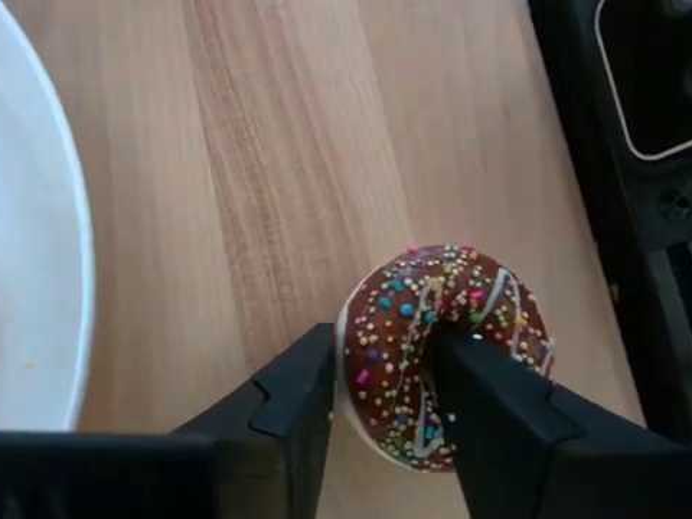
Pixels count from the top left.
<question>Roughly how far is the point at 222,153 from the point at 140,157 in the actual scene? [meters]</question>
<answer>0.021 metres</answer>
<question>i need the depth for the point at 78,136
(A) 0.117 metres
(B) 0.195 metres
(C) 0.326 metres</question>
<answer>A</answer>
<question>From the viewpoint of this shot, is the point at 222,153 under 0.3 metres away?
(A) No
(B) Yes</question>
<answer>B</answer>
